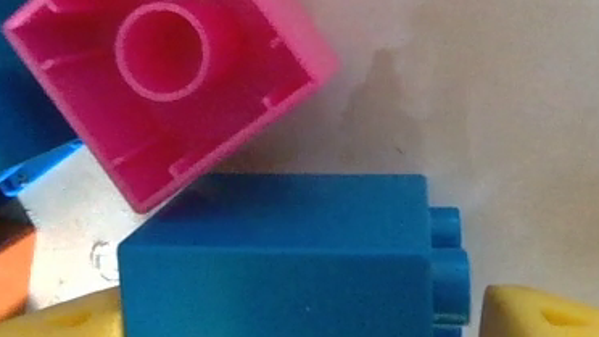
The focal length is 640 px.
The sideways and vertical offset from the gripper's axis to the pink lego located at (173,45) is 2.0 centimetres to the left and 3.8 centimetres up.
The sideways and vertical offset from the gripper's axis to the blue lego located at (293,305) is 0.3 centimetres to the left and 1.7 centimetres up.
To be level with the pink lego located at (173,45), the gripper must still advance 1.2 centimetres.
